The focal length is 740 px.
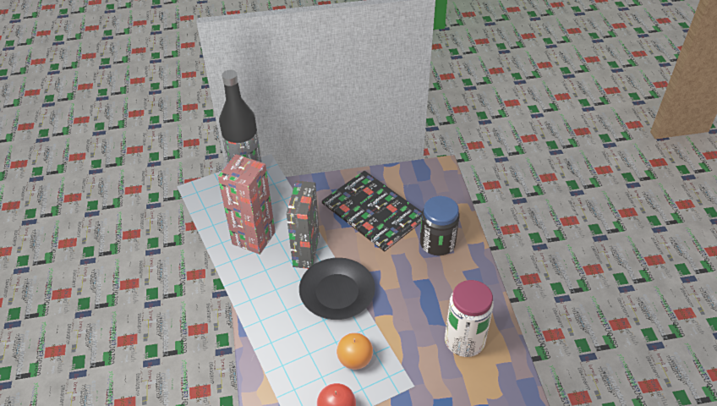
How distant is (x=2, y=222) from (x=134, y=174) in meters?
0.473

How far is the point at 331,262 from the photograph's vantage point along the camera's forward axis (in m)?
1.520

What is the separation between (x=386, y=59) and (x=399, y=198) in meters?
0.424

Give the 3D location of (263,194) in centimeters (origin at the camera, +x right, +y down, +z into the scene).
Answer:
(-18.9, -1.6, 147.5)

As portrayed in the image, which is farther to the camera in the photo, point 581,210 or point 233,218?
point 581,210

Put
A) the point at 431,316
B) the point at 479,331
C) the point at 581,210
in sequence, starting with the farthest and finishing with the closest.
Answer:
1. the point at 581,210
2. the point at 431,316
3. the point at 479,331

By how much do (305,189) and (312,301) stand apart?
0.721 feet

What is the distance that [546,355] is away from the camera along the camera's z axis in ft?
7.248

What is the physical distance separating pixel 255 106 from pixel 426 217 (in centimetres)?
65.4

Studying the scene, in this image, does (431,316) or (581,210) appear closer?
(431,316)

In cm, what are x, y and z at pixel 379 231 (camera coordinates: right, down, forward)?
(4.4, 6.0, 158.3)

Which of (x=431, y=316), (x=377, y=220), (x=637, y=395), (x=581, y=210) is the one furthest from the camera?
(x=581, y=210)

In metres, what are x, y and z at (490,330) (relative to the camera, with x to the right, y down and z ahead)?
(0.254, 0.244, 1.425)

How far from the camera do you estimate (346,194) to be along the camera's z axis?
1.657m

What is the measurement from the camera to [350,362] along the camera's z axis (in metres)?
1.331

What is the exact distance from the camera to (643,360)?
219.5 centimetres

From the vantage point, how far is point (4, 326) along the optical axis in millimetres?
2296

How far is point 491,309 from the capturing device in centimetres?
130.3

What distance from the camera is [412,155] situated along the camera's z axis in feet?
7.050

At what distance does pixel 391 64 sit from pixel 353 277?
646 mm

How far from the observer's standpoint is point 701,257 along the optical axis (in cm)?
245.2

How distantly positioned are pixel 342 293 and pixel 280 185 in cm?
33.6

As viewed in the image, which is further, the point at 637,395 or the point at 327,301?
the point at 637,395
